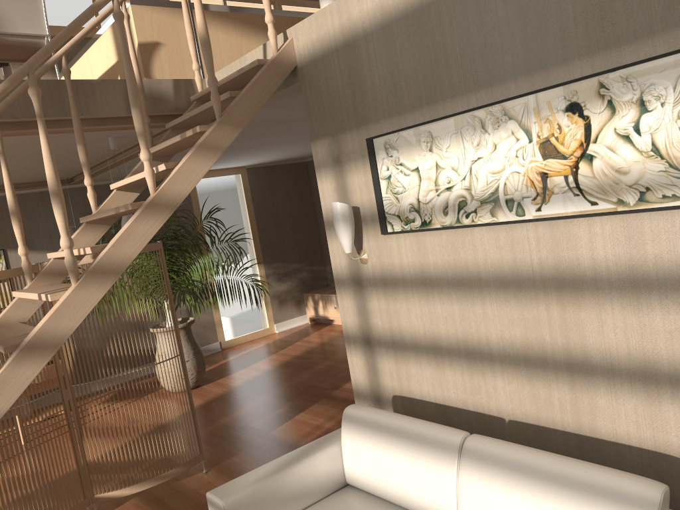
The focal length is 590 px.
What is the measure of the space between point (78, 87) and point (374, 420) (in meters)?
2.64

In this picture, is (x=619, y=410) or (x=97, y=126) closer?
(x=619, y=410)

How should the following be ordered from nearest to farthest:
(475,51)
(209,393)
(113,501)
(475,51) → (113,501) → (209,393)

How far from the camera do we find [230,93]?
122 inches

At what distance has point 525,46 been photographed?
2208 millimetres

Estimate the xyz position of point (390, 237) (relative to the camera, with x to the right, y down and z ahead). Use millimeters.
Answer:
(253, -89, 2968)

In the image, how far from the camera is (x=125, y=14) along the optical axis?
143 inches

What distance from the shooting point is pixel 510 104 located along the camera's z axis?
2.29 m

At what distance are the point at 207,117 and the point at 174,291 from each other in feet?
9.57

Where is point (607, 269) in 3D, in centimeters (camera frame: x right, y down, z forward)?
(97, 5, 212)

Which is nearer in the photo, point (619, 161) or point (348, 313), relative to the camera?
point (619, 161)

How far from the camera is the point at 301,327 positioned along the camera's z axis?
28.1 feet

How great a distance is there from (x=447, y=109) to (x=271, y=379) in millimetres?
4236

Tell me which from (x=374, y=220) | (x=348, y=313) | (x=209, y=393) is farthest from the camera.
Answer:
(x=209, y=393)

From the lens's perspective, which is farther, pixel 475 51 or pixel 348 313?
pixel 348 313

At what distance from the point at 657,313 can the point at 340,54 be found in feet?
6.23

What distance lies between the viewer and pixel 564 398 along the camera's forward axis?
237 centimetres

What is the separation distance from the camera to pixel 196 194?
776 centimetres

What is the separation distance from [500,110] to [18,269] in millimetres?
2817

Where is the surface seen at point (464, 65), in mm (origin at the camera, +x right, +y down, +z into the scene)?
(514, -783, 2431)

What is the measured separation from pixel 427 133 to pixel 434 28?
437mm

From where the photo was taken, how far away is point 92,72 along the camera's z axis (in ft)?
19.0

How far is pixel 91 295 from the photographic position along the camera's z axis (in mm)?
2562
